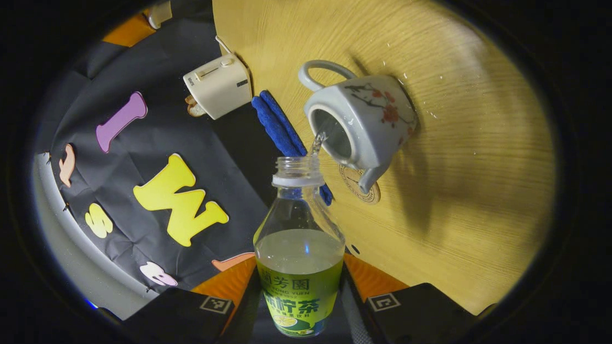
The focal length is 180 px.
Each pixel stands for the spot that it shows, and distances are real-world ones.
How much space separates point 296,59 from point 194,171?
20.74 inches

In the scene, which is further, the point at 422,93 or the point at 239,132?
the point at 239,132

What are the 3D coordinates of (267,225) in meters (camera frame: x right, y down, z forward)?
(-0.023, 0.036, 0.099)

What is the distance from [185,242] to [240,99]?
65.2 centimetres

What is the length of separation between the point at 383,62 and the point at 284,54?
7.15 inches

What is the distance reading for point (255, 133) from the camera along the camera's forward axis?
0.583m

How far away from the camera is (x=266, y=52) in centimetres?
25.0

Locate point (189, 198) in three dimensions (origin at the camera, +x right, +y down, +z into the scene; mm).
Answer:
(-421, 103, 531)

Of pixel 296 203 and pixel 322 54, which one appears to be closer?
pixel 296 203

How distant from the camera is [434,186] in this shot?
0.468ft

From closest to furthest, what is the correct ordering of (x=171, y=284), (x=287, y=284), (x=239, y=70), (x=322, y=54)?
(x=287, y=284) → (x=322, y=54) → (x=239, y=70) → (x=171, y=284)

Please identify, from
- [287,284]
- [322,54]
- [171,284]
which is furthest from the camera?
[171,284]

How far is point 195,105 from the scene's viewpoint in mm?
390

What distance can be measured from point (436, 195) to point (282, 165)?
16.0 cm

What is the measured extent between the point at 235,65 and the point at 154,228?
739 millimetres

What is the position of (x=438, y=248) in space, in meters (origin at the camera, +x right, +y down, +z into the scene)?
(0.195, 0.119, 0.176)

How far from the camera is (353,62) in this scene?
134 millimetres

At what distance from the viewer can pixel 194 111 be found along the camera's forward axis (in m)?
0.414

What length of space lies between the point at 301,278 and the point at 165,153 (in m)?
0.655

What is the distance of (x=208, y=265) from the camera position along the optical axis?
58.8cm

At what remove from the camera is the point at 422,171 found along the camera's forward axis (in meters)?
0.149

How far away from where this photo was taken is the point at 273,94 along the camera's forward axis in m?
0.373

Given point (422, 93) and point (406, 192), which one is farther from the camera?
point (406, 192)
